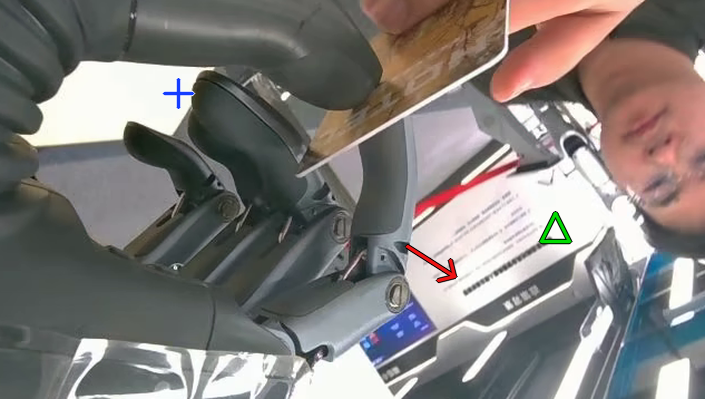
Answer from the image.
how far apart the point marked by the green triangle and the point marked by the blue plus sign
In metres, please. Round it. About 2.9m.
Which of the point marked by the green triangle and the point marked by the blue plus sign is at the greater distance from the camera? The point marked by the green triangle.
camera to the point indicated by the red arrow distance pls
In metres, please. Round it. About 3.3m.
